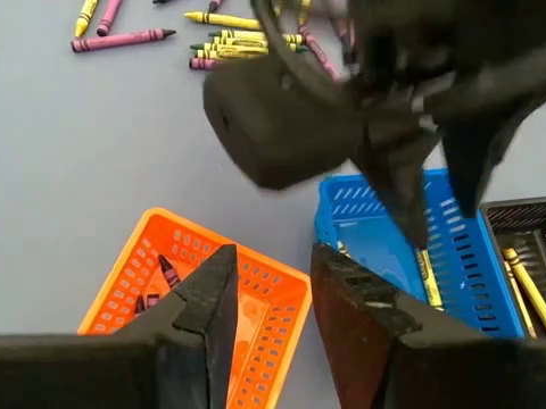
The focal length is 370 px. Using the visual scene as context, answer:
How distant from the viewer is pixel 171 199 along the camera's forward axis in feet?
0.929

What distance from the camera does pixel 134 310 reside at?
24.6 cm

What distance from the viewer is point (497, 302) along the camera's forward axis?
0.258m

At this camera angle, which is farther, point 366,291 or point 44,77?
point 44,77

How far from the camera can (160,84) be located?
0.316m

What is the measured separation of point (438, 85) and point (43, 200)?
0.262 meters

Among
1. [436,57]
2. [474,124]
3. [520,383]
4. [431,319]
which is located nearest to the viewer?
[520,383]

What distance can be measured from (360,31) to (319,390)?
8.88 inches

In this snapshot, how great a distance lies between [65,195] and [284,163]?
212 mm

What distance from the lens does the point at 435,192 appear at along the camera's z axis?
0.293m

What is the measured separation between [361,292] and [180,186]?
23.2 cm

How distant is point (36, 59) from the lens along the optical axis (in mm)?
299

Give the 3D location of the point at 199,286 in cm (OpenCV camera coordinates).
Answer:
(-1.5, 1.7, 7.6)

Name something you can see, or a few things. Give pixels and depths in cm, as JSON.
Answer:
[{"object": "orange tray", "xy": [253, 289], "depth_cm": 26.1}]

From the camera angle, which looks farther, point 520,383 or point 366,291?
point 366,291

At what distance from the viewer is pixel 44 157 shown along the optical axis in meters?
0.273

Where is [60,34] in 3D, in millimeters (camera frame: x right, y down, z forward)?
(-187, -150, 312)

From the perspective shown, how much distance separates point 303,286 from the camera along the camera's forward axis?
22.8cm
